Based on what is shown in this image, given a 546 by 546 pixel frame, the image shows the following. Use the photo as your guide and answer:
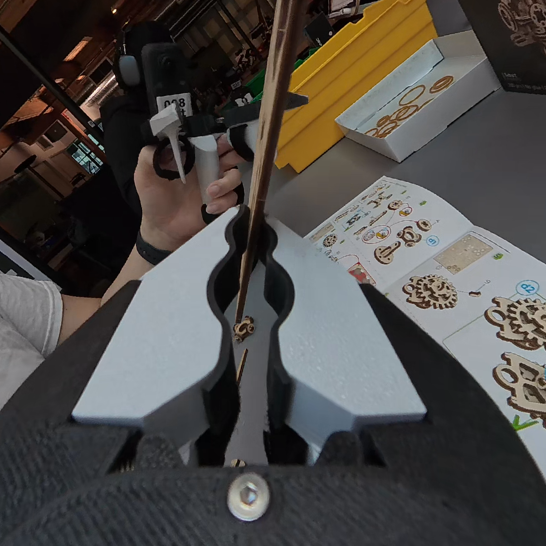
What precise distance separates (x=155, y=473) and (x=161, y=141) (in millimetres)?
327

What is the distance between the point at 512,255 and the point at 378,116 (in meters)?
0.359

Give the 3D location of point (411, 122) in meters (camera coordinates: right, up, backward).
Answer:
(0.137, 0.154, -0.360)

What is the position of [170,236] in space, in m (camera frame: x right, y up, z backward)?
(-0.119, 0.046, -0.409)

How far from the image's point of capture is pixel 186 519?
0.051 m

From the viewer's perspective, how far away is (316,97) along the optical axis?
0.506 metres

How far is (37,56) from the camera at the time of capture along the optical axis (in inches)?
173.98

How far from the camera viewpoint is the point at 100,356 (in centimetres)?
7.5

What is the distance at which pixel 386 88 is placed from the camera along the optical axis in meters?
0.508

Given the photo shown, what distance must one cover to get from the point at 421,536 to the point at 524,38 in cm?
35.2

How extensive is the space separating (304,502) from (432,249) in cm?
24.1

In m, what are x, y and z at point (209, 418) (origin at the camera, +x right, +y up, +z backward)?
(-0.013, -0.028, -0.076)

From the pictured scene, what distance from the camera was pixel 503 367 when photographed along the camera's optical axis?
0.185 m

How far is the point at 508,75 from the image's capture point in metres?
0.323

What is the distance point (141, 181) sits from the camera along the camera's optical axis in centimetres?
37.1

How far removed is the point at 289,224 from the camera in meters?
0.464
